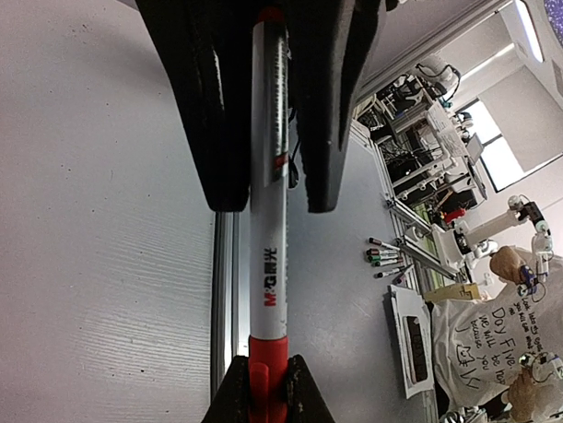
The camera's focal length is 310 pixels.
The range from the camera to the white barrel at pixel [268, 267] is 7.8 centimetres.
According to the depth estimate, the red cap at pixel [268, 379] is 7.5 centimetres from the camera.
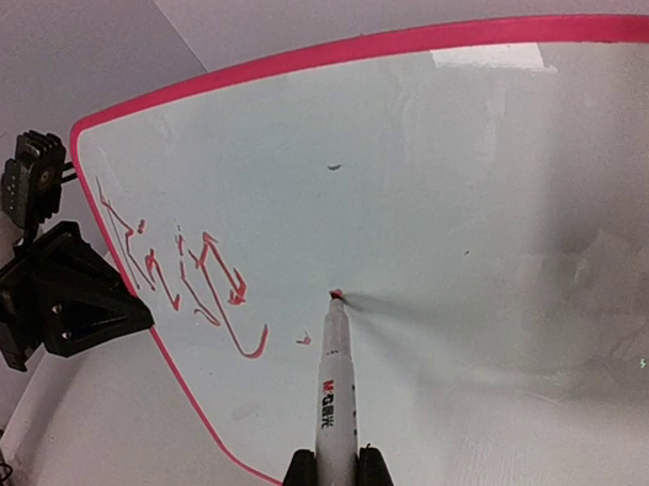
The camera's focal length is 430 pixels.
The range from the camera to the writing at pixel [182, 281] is 19.7 centimetres.
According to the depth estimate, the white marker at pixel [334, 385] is 10.7 centimetres from the camera.
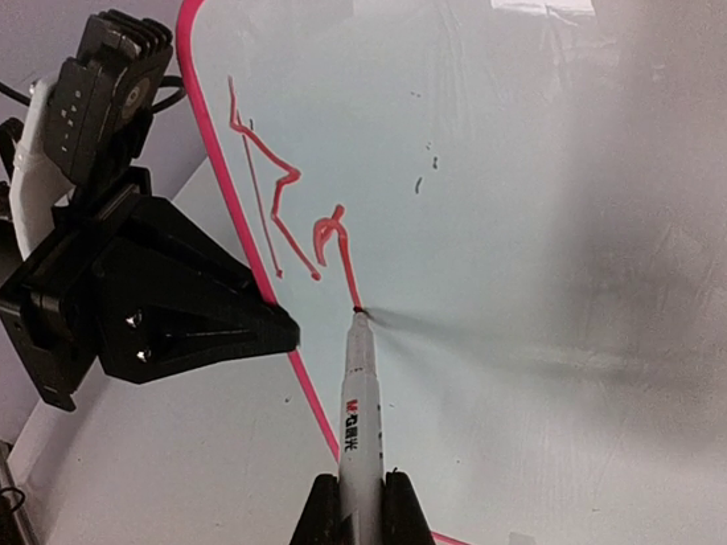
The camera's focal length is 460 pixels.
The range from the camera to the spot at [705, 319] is 9.2 centimetres.
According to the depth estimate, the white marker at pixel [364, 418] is 10.6 centimetres from the camera.
